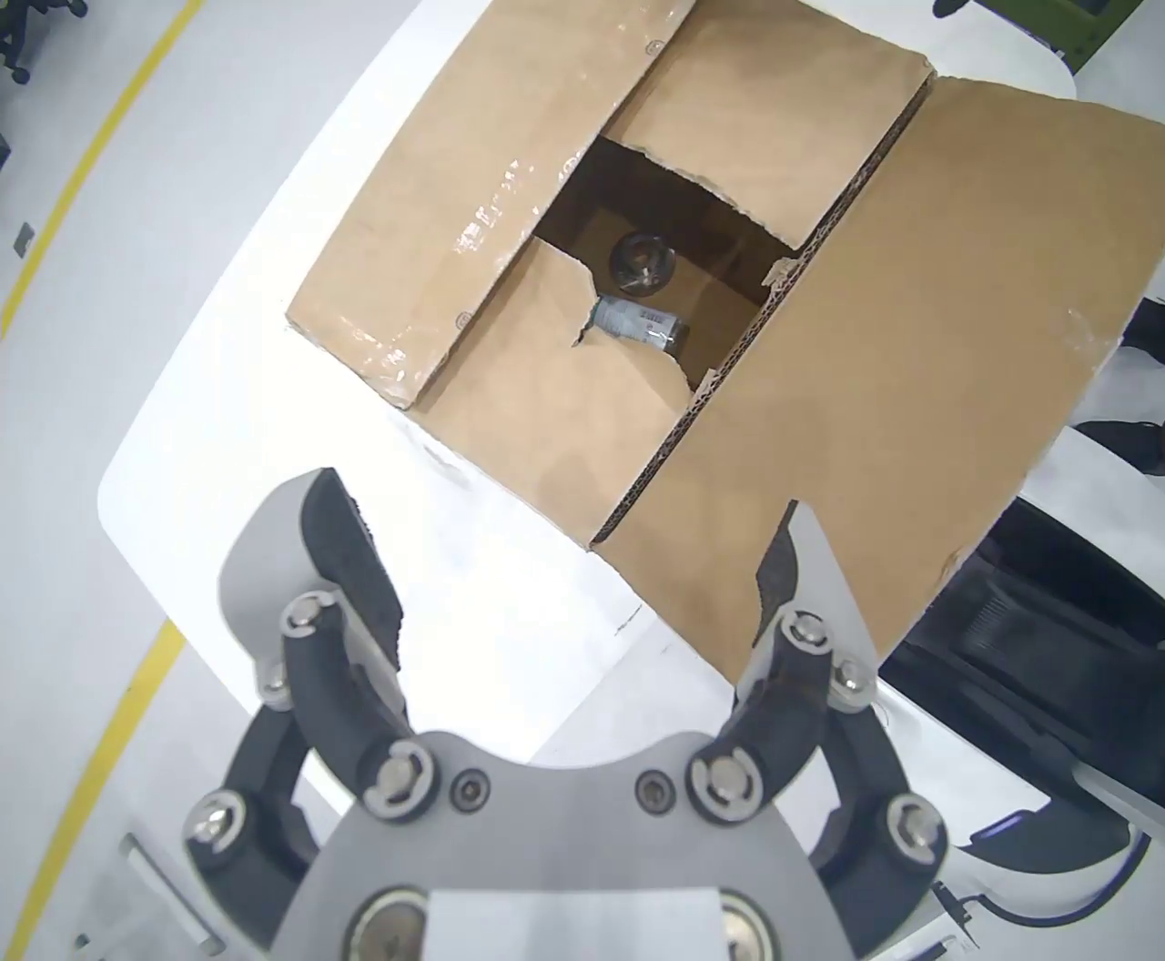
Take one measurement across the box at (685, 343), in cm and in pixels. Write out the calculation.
Real span ≈ 29.0 cm
Endpoints: (559, 525), (892, 46)
Span in pixels = √((892 - 559)² + (525 - 46)²) = 583 px
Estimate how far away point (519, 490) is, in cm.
23.0
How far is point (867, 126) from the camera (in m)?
0.193
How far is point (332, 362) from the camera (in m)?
0.436
